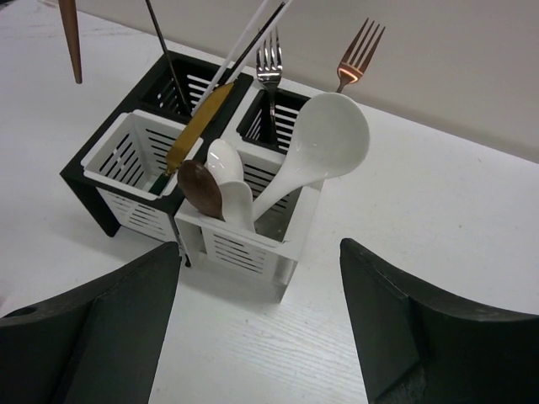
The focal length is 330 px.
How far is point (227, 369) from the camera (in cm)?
33.4
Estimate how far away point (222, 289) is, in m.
0.374
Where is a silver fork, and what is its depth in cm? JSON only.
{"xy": [268, 55], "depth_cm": 34.1}
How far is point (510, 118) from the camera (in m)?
0.492
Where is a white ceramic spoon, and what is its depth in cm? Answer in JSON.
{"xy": [223, 163], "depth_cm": 28.6}
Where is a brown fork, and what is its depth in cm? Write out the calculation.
Location: (350, 71)
Edge pixels: (346, 51), (368, 63)
Size in pixels = √((368 − 346)² + (63 − 51)²) = 25 px
Physical size ≈ 2.5 cm
Distance from the camera = focal length × physical size / size in pixels = 330 × 2.5 / 25 = 33.0 cm
